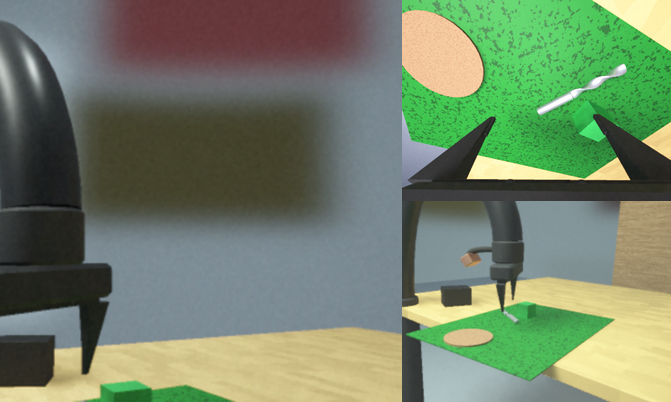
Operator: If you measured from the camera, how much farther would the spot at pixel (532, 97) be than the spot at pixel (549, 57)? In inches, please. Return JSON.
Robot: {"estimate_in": 1.2}
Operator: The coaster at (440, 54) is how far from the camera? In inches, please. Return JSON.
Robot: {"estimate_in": 5.0}
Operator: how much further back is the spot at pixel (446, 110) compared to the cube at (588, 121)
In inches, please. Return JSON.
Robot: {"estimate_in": 1.3}
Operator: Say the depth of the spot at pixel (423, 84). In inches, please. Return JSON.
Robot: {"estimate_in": 5.8}
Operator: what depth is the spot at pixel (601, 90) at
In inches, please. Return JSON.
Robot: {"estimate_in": 6.1}
